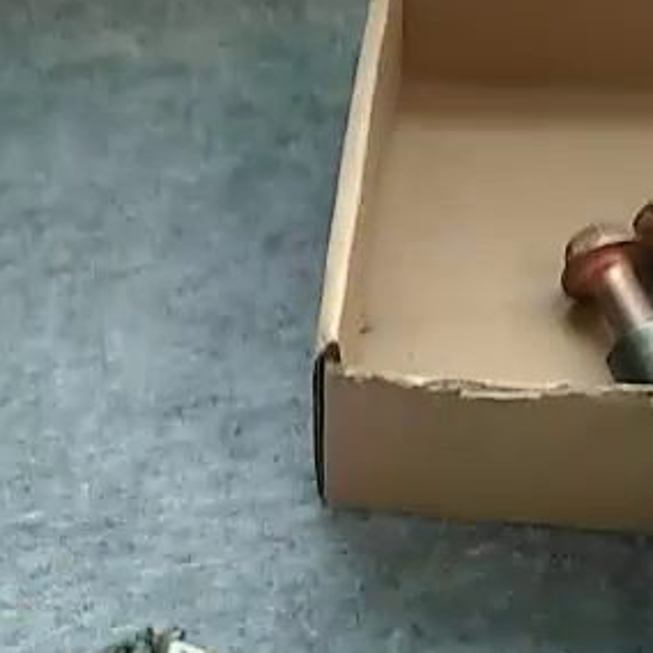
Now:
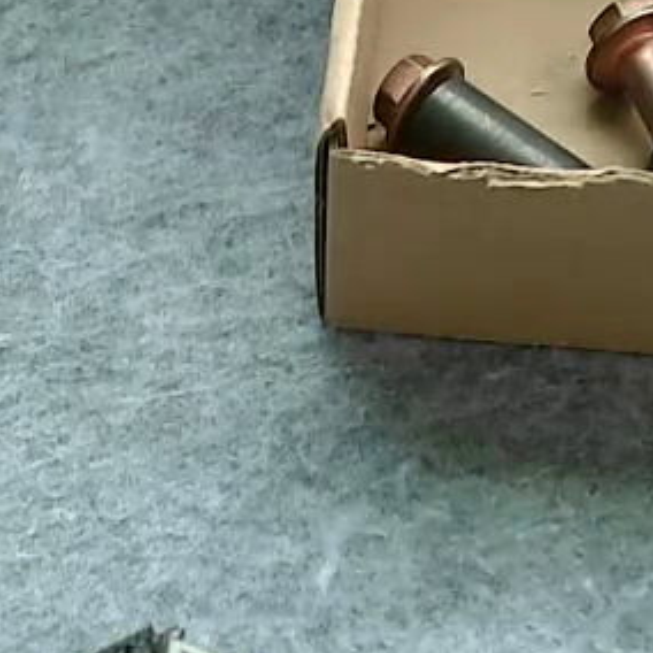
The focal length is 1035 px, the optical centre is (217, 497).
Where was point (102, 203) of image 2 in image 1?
[126, 395]
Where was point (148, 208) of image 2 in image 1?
[167, 400]
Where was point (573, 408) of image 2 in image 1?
[547, 581]
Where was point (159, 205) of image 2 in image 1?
[177, 398]
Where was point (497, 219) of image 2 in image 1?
[469, 424]
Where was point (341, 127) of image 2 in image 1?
[335, 347]
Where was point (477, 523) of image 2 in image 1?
out of view
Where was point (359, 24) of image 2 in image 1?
[349, 258]
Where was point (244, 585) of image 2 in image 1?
out of view
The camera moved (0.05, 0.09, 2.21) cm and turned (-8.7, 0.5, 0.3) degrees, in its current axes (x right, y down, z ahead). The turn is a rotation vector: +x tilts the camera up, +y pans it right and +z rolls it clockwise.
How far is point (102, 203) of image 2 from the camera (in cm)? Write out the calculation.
Match in image 1: (126, 395)
Lens distortion: small
Corrected for the turn = (126, 395) rotated by (8.7, -0.5, -0.3) degrees = (113, 233)
Disparity in y = 233 - 203 = 30 px
Pixels from centre = 233 - 497 = -264 px
Depth = (focal length * move down - pixels from centre * move ahead) / disparity = (1035 * 0.09 - (-264) * 2.21) / 30 = (93.15 - (-583.44)) / 30 = 676.59 / 30 = 22.6 cm
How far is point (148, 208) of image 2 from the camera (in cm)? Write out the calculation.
Match in image 1: (167, 400)
Lens distortion: small
Corrected for the turn = (167, 400) rotated by (8.7, -0.5, -0.3) degrees = (156, 238)
Disparity in y = 238 - 208 = 30 px
Pixels from centre = 238 - 497 = -259 px
Depth = (focal length * move down - pixels from centre * move ahead) / disparity = (1035 * 0.09 - (-259) * 2.21) / 30 = (93.15 - (-572.39)) / 30 = 665.54 / 30 = 22.2 cm
